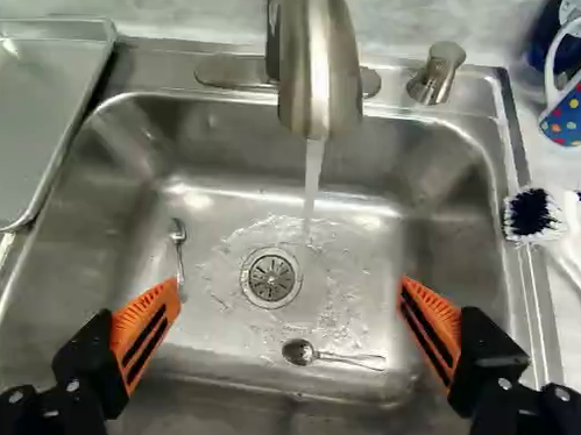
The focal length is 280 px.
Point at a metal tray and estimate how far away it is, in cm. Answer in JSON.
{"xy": [1, 123], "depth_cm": 37.3}
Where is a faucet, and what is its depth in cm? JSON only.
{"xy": [318, 45], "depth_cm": 14.8}
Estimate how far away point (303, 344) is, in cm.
47.4
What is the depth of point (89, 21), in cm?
39.7
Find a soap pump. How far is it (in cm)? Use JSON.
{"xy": [438, 73], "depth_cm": 33.9}
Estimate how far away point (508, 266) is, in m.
0.301
